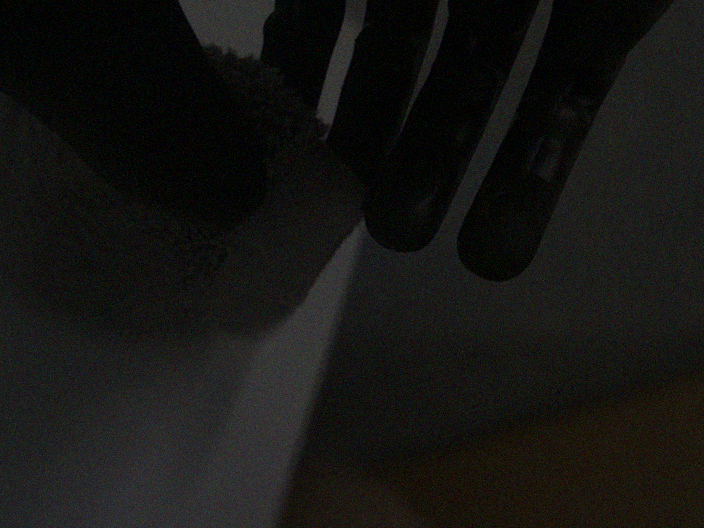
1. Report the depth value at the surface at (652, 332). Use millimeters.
774 mm, roughly.
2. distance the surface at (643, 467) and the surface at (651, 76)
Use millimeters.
Around 458 mm.
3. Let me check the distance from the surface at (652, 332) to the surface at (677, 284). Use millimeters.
Around 81 mm, point to point.
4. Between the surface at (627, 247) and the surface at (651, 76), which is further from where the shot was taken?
The surface at (627, 247) is the farther one.
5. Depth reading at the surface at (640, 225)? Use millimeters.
687 mm or so.
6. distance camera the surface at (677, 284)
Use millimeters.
724 mm.
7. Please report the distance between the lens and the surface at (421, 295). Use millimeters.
Looks like 812 mm.
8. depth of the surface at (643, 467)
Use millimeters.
Close to 729 mm.
